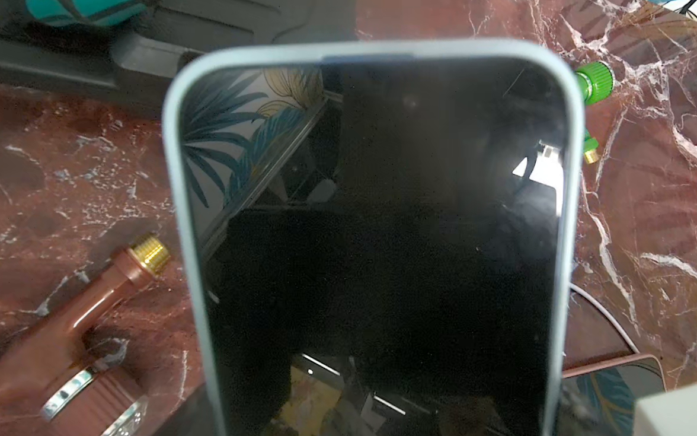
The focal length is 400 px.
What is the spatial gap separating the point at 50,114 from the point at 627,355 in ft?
1.610

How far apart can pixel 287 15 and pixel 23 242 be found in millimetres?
188

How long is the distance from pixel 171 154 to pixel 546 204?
0.069 metres

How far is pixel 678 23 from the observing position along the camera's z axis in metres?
0.497

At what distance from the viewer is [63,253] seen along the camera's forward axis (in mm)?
243

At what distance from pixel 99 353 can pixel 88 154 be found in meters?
0.108

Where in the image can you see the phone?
[380, 248]

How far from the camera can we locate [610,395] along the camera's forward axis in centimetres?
34.7

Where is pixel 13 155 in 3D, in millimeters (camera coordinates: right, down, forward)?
(-190, -35, 242)

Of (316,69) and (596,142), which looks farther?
(596,142)

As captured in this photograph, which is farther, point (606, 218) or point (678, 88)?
point (678, 88)

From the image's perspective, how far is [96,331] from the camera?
0.244 metres

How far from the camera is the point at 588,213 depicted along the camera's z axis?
380 millimetres

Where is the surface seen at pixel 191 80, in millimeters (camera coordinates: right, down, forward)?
(-27, -23, 70)

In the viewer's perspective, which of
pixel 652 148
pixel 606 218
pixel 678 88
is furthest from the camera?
pixel 678 88

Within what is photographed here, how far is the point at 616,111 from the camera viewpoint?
421mm

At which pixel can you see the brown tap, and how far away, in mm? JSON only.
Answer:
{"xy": [16, 365], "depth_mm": 213}

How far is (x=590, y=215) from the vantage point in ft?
1.250

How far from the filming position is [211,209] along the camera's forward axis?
8.0 cm
